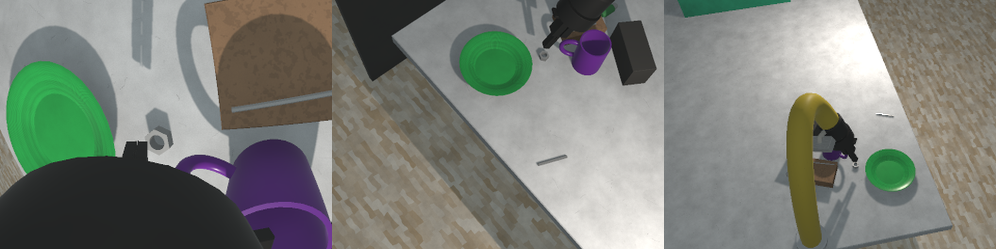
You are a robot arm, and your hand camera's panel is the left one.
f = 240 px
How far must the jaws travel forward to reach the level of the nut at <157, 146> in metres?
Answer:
0.033
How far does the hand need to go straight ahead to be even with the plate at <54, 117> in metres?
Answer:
0.078
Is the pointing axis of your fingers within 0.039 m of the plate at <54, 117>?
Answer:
Nope.
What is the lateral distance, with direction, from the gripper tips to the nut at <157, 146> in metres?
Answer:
right: 0.014
